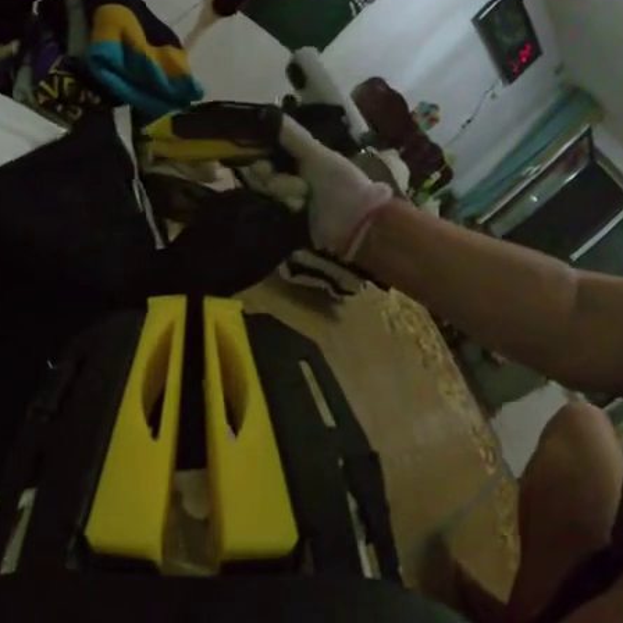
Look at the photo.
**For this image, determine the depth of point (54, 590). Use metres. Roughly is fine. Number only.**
0.04

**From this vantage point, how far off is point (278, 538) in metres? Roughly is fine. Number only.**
0.06

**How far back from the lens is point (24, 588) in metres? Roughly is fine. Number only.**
0.04

